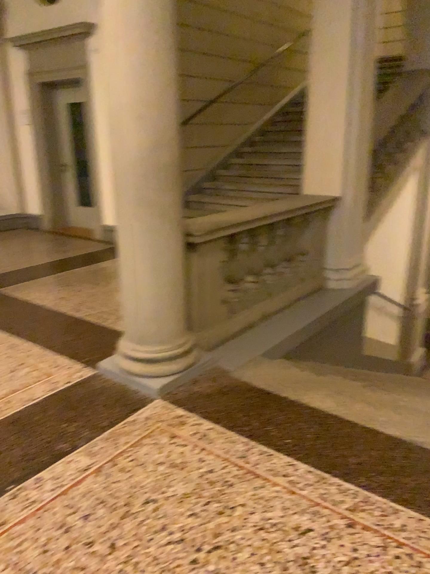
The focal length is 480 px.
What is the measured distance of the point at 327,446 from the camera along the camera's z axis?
229cm

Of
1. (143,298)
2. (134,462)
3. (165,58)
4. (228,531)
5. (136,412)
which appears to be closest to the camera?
(228,531)

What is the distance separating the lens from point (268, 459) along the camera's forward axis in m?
2.21

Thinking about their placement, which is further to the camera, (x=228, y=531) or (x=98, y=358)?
(x=98, y=358)

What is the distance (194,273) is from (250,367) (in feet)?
2.31

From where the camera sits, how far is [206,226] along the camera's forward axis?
3035 millimetres

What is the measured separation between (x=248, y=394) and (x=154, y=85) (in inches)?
69.4

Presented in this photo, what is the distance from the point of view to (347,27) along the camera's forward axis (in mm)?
4086

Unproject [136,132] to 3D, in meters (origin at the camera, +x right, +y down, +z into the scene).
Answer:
(-0.41, -0.78, 2.51)

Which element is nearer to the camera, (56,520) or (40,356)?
(56,520)

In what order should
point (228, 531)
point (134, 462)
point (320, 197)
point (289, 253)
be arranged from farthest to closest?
point (320, 197) → point (289, 253) → point (134, 462) → point (228, 531)

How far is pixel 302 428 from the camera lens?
244 centimetres

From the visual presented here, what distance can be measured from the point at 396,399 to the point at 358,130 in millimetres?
2617

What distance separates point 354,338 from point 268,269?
1295 mm

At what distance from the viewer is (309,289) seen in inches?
171

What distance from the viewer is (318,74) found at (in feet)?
14.3

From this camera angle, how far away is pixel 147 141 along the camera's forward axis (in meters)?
2.52

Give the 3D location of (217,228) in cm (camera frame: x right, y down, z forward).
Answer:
(2, -34, 313)

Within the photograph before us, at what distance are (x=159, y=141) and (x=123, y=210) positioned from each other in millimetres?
433

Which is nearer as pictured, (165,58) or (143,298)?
(165,58)

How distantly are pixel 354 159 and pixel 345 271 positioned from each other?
1.08 meters

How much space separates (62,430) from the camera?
244cm

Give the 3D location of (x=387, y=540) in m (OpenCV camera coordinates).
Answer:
(0.64, 0.96, 1.77)
